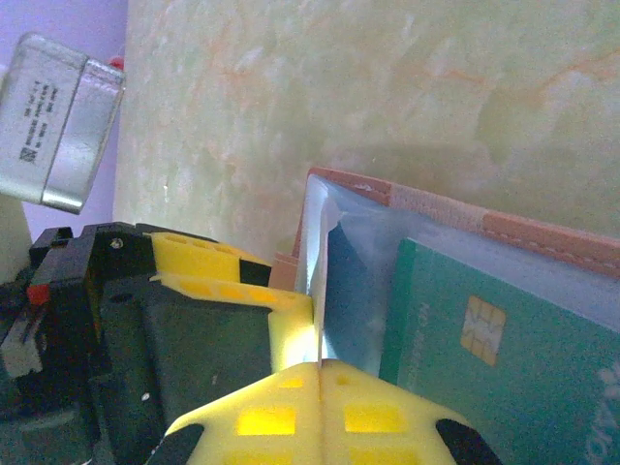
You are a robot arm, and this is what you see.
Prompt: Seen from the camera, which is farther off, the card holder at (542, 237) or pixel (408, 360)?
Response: pixel (408, 360)

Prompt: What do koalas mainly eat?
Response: Koalas mainly eat eucalyptus leaves.

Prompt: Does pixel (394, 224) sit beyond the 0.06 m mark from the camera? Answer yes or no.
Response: yes

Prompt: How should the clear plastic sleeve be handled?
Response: Pinch it gently by the edge so that it doesn't tear or crease.

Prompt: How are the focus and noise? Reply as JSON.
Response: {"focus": "soft", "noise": "grainy"}

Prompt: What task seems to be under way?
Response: Gripping a card holder's clear sleeve

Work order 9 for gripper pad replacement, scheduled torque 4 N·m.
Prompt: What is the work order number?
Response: The work order number is 9.

